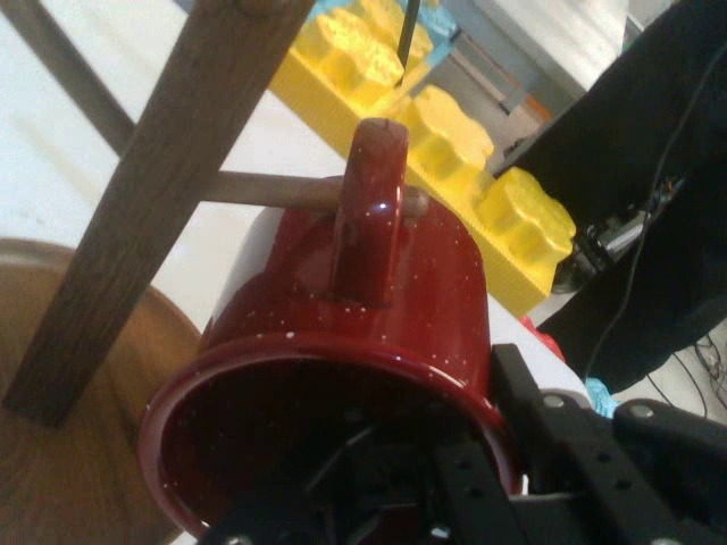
As for the low peg at (x=267, y=190) and the spot at pixel (x=687, y=307), the farther away is the spot at pixel (x=687, y=307).
Comparing the spot at pixel (x=444, y=199) with the spot at pixel (x=665, y=342), the nearer to the camera is the spot at pixel (x=444, y=199).
From the viewpoint of this photo, the spot at pixel (x=51, y=278) is 29 cm away.
Between the spot at pixel (x=452, y=172) and the spot at pixel (x=49, y=407), the one more in the foreground is the spot at pixel (x=49, y=407).
The spot at pixel (x=628, y=292) is at a depth of 93 cm.
Measured point to point, the low peg at (x=267, y=190) and the spot at pixel (x=452, y=172) are 67 cm apart.
